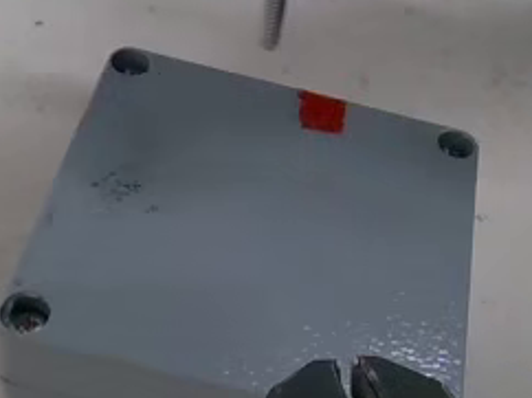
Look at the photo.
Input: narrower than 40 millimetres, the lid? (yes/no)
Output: no
